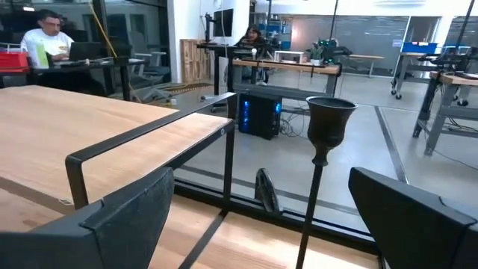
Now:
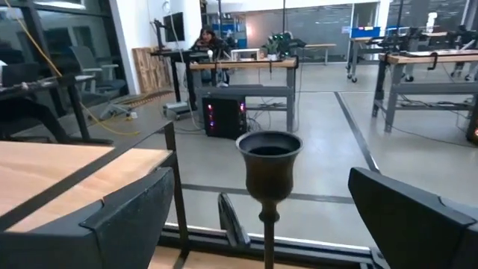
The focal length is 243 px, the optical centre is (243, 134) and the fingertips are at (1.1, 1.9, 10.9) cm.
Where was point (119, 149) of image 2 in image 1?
[184, 112]
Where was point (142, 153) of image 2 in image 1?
[205, 117]
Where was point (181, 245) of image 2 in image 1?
[223, 204]
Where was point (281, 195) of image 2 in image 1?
[333, 142]
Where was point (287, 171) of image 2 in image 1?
[343, 120]
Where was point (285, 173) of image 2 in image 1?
[341, 121]
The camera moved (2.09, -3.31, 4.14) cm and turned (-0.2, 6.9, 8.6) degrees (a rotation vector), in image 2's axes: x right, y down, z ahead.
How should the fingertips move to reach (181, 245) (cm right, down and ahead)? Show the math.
Same point in image 1: (223, 204)
Lens distortion: small
With the camera's turn undone = (223, 204) rotated by (0.2, -6.9, -8.6) degrees = (204, 209)
Parallax in y = 209 - 245 = -36 px
Pixels from centre = 209 - 134 = 75 px
Depth = (focal length * move down - pixels from centre * move ahead) / parallax = (243 * (-3.31) - 75 * 4.14) / (-36) = (-804.33 - 310.5) / (-36) = -1114.83 / (-36) = 31.0 cm
Right of the camera = (x - centre x) * depth / focal length = (181 - 243) * 31.0 / 243 = -7.9 cm
Down from the camera = (y - centre y) * depth / focal length = (245 - 134) * 31.0 / 243 = 14.2 cm
Offset = (right, down, depth) - fingertips = (-7.9, 14.2, 31.0) - (1.1, 1.9, 10.9) = (-9.0, 12.3, 20.1) cm
Between the fingers? no
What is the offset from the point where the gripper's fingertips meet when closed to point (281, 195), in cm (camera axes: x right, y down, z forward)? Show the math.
Same point in image 1: (333, 142)
Lens distortion: small
With the camera's turn undone = (333, 142) rotated by (0.2, -6.9, -8.6) degrees = (301, 130)
Parallax in y = 130 - 195 = -65 px
Pixels from centre = 130 - 134 = -4 px
Depth = (focal length * move down - pixels from centre * move ahead) / parallax = (243 * (-3.31) - (-4) * 4.14) / (-65) = (-804.33 - (-16.56)) / (-65) = -787.77 / (-65) = 12.1 cm
Right of the camera = (x - centre x) * depth / focal length = (281 - 243) * 12.1 / 243 = 1.9 cm
Down from the camera = (y - centre y) * depth / focal length = (195 - 134) * 12.1 / 243 = 3.0 cm
Offset = (right, down, depth) - fingertips = (1.9, 3.0, 12.1) - (1.1, 1.9, 10.9) = (0.8, 1.1, 1.2) cm
Between the fingers? maybe
